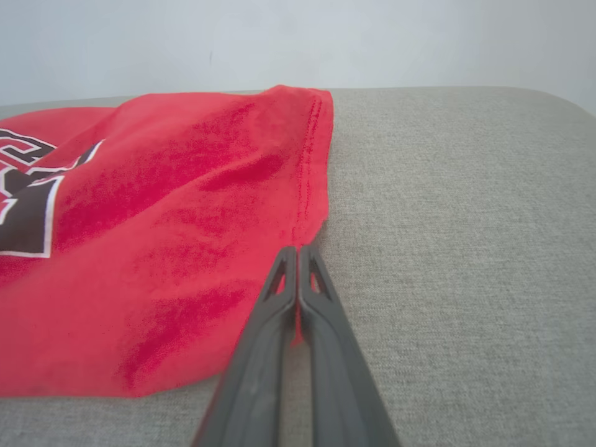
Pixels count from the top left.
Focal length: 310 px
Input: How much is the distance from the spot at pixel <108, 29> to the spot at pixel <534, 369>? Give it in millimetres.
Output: 620 mm
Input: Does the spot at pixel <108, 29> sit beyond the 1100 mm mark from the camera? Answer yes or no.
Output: no
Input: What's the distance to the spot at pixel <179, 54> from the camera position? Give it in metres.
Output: 0.487 m
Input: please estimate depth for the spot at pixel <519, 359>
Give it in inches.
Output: 4.5 in
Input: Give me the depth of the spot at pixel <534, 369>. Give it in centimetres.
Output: 11.2 cm
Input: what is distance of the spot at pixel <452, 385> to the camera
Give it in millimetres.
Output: 110 mm
